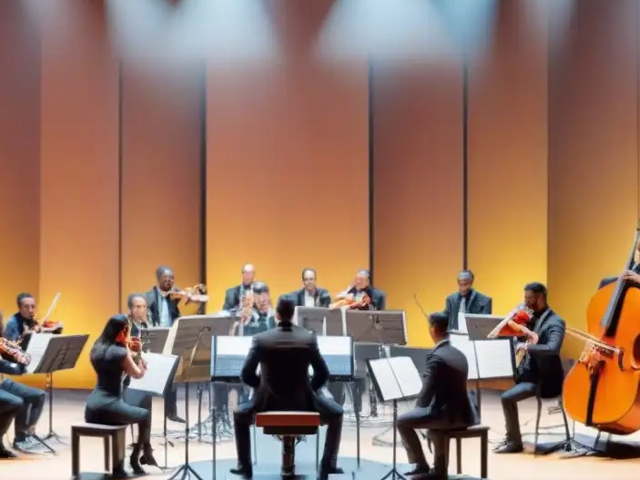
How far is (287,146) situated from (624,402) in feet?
16.7

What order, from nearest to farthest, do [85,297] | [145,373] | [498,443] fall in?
[145,373] → [498,443] → [85,297]

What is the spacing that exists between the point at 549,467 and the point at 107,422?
9.27ft

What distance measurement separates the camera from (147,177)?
10.7 meters

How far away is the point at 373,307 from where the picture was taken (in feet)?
30.2

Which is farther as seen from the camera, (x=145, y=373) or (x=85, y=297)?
(x=85, y=297)

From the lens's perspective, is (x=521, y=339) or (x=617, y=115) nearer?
(x=521, y=339)

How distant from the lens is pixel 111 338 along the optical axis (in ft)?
20.9

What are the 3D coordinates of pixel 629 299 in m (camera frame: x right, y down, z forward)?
(2.02, 0.39, 6.76)

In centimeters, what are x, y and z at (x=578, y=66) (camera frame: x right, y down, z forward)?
(273, -183, 1098)

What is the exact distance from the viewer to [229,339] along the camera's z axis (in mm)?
6435

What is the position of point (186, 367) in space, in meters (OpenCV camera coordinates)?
(-0.91, 0.87, 6.99)

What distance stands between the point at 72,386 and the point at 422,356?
471 centimetres

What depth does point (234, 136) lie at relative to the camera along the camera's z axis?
1062 cm

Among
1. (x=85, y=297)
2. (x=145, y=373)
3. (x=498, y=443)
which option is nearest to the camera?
(x=145, y=373)

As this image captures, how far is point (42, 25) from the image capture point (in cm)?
1060

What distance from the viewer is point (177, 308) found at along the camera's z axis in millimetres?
9134

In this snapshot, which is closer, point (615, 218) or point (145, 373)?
point (145, 373)

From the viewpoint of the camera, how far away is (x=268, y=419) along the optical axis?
17.8ft

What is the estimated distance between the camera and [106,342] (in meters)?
6.36

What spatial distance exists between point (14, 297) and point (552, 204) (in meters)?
5.72

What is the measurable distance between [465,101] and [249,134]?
2257mm

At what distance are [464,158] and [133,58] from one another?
3.59m
